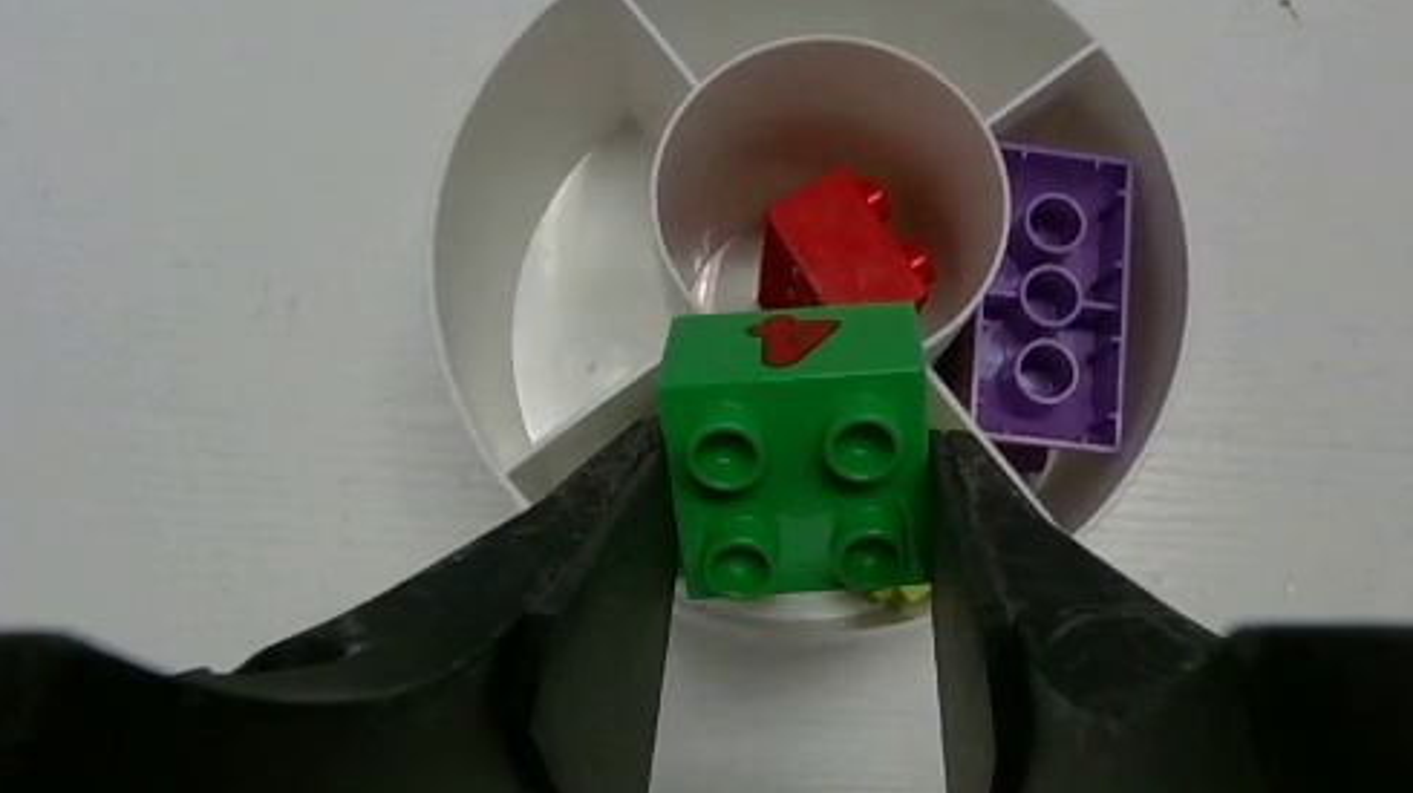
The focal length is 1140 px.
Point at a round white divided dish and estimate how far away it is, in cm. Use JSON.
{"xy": [878, 12], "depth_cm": 25.2}
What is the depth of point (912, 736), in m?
0.288
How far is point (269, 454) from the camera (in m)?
0.290
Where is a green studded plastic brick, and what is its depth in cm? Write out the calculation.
Position in the image: (794, 408)
Edge pixels: (789, 312), (803, 589)
Size in the image = √((803 - 789)² + (589 - 312)²) = 277 px
Physical size ≈ 3.5 cm
Depth = focal length · physical size / size in the image = 1140 · 3.5 / 277 = 14.4 cm
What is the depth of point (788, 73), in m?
0.208
